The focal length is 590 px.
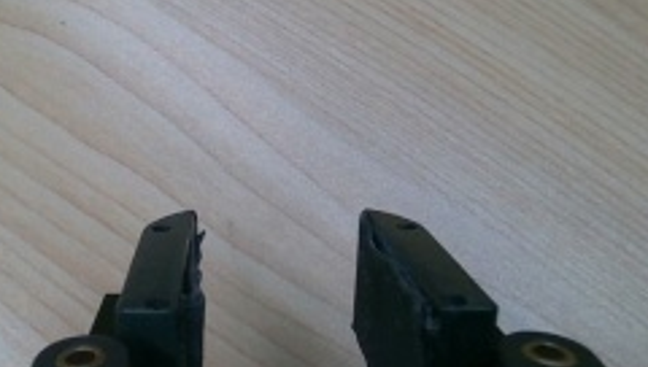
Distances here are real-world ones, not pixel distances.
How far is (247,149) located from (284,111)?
15 mm

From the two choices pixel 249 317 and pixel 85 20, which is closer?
pixel 249 317

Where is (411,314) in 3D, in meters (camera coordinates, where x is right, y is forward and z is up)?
(0.011, 0.076, -0.017)

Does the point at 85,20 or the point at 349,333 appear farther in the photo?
the point at 85,20

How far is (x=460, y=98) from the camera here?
0.163 meters

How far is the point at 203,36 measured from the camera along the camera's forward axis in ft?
0.525

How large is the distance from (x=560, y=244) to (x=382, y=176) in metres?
0.045

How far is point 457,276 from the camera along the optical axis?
0.264 ft

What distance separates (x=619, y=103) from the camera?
168 millimetres

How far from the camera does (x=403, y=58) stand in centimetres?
16.5

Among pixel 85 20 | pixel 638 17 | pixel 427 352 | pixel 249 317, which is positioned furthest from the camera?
pixel 638 17

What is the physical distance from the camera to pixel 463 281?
0.079m

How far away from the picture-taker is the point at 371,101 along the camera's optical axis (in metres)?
0.159

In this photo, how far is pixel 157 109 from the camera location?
151 mm

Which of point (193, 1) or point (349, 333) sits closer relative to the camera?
point (349, 333)

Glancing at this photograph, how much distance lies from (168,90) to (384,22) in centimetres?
6.2

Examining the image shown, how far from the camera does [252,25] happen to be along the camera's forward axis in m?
0.163

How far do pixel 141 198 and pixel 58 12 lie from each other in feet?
0.202

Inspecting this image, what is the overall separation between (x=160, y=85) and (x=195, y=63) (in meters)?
0.011

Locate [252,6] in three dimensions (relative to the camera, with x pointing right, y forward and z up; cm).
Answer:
(-2.0, 16.5, 4.9)

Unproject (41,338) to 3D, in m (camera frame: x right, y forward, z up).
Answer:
(-0.065, 0.126, -0.036)

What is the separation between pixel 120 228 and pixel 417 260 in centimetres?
8.3

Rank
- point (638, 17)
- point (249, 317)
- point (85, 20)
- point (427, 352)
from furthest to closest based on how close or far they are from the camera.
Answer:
point (638, 17), point (85, 20), point (249, 317), point (427, 352)
